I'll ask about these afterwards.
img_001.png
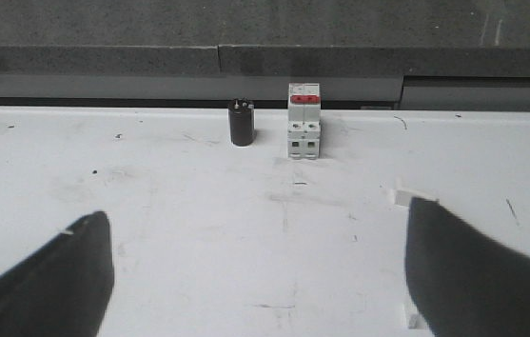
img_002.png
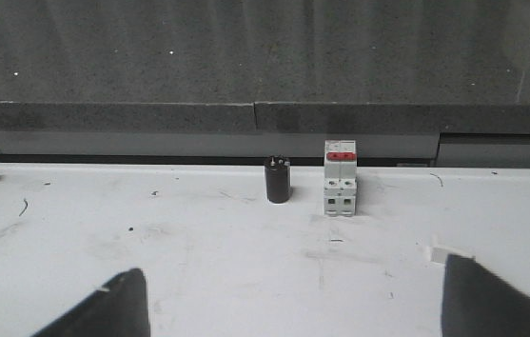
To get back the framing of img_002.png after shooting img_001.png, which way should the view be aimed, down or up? Up.
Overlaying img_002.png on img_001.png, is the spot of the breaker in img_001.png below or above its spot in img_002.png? Above.
